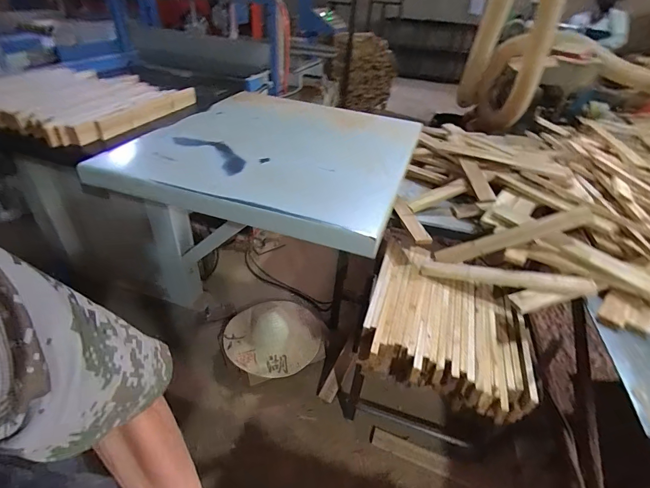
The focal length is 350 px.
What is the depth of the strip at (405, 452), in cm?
129.3
